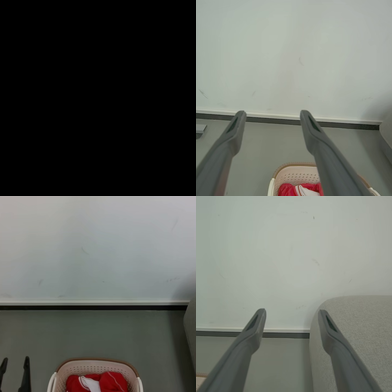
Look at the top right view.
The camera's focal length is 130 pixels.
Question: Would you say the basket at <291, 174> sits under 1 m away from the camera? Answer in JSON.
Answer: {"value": true}

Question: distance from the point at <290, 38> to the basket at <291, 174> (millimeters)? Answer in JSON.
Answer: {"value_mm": 503}

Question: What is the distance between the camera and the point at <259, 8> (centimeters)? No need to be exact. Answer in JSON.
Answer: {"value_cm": 47}

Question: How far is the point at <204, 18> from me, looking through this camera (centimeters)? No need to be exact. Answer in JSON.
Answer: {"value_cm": 46}

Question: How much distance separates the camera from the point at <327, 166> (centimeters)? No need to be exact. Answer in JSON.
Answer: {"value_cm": 7}

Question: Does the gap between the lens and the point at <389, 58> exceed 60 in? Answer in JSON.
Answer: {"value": false}

